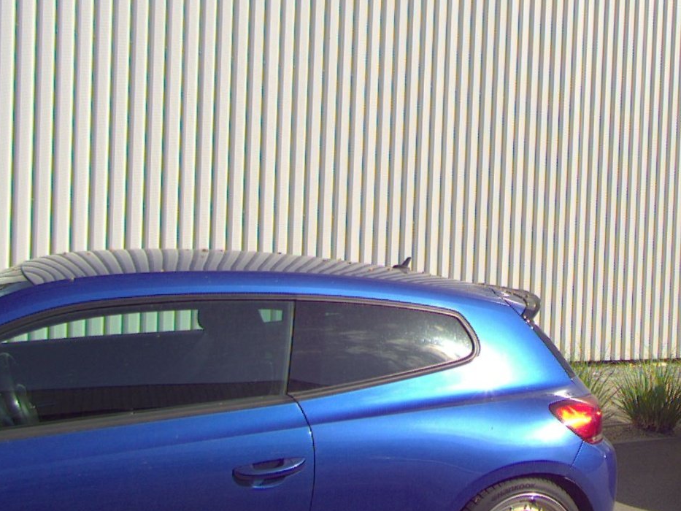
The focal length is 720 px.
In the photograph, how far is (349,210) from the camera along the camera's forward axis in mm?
7353

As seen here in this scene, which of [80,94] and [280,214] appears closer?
[80,94]

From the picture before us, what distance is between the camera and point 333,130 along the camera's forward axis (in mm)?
7268

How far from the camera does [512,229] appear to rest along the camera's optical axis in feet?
25.9

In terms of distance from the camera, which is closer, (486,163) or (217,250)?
(217,250)

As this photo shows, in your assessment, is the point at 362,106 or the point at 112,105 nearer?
the point at 112,105

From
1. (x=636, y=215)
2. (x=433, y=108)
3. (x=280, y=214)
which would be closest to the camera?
(x=280, y=214)

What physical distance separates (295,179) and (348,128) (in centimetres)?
75

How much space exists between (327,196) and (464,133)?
1704mm

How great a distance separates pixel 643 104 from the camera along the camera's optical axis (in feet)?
27.6

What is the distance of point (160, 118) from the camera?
6807mm

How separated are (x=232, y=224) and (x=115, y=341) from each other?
4.65m

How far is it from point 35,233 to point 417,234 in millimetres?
3561

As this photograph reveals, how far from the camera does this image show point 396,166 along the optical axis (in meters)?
7.50

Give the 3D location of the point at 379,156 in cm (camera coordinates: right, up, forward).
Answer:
(41, 98, 740)

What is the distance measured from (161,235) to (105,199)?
0.55 m

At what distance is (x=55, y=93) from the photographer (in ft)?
21.3

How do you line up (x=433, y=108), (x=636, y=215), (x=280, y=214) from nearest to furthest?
(x=280, y=214)
(x=433, y=108)
(x=636, y=215)

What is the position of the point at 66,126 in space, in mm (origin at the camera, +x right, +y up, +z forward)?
(-2328, 1063, 6518)

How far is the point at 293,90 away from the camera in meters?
7.17

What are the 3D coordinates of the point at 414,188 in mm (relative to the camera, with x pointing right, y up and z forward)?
(790, 677, 7544)

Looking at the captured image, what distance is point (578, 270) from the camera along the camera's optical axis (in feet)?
27.0

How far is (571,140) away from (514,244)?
54.3 inches
